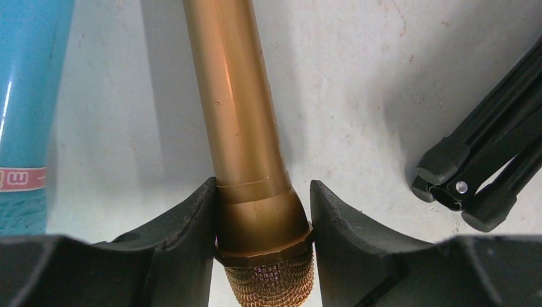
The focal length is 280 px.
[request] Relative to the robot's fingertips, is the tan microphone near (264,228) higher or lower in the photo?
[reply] Lower
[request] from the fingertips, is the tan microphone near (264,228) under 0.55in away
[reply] No
